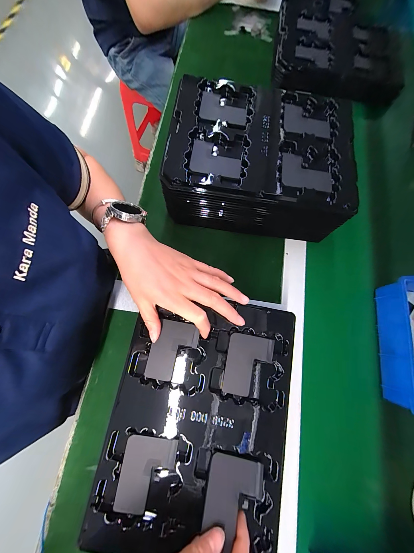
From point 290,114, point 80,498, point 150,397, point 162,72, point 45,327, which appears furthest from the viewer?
point 162,72

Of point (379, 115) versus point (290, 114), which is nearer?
point (290, 114)

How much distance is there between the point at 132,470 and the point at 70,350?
156 mm

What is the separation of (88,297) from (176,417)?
180 millimetres

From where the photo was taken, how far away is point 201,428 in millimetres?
254

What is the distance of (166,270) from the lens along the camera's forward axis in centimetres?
26.0

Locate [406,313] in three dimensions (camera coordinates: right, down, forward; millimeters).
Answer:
(310, 58, 329)

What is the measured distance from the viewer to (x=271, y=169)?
1.373 ft

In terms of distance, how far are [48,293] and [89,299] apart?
0.195 feet

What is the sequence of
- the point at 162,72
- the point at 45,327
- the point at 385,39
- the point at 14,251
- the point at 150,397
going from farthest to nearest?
1. the point at 162,72
2. the point at 385,39
3. the point at 150,397
4. the point at 45,327
5. the point at 14,251

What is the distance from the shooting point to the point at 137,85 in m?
0.80

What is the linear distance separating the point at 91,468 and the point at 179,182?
0.43 m

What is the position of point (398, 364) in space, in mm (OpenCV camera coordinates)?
(294, 134, 325)

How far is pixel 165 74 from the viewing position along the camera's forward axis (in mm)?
720

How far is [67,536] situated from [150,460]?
181 mm

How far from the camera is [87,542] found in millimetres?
228

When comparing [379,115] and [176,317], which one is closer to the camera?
[176,317]

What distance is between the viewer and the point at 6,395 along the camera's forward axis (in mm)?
182

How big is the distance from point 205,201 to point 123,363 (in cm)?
29.1

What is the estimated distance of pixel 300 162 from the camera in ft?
1.06

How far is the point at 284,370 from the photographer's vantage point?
275mm

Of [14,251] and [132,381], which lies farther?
[132,381]

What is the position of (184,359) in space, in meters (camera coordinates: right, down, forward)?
(-0.030, 0.110, 0.281)
